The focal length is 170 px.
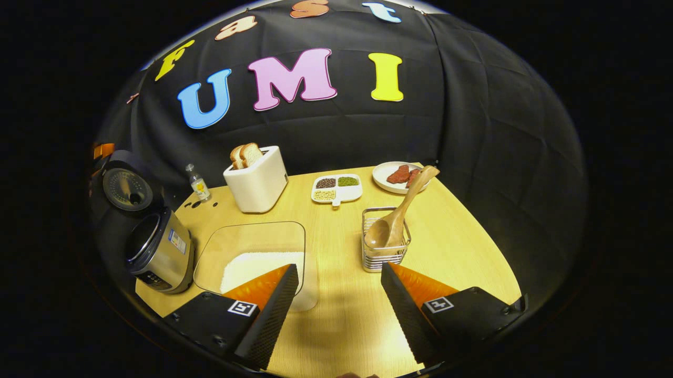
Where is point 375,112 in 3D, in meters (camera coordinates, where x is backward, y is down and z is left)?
(-0.670, -0.409, -0.168)

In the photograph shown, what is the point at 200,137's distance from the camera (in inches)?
22.21

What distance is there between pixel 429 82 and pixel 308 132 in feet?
2.309

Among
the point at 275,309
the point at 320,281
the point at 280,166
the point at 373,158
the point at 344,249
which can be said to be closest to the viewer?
the point at 275,309

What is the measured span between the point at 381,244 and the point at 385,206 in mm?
206

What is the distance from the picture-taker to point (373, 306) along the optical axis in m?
0.222

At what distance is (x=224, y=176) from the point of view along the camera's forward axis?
40.2 cm

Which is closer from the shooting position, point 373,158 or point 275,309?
point 275,309

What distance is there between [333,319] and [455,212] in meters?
0.416

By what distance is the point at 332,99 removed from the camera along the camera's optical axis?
611mm

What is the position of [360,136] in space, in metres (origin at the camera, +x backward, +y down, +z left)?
(-0.728, -0.289, -0.106)

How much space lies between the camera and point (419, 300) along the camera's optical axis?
0.238 feet

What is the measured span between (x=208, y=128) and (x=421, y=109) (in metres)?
1.034

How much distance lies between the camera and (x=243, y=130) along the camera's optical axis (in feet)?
2.011

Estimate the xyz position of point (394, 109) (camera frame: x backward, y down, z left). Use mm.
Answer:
(-672, -439, -263)

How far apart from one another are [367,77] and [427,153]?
0.565m

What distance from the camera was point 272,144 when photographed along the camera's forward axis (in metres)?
0.679

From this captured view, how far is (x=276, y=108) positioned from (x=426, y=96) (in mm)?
726

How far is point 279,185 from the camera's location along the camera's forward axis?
1.827 ft

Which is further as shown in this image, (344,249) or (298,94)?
(298,94)

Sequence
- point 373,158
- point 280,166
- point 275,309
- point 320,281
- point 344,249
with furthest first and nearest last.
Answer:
point 373,158, point 280,166, point 344,249, point 320,281, point 275,309

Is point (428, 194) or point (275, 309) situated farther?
point (428, 194)

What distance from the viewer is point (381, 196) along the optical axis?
0.495 meters
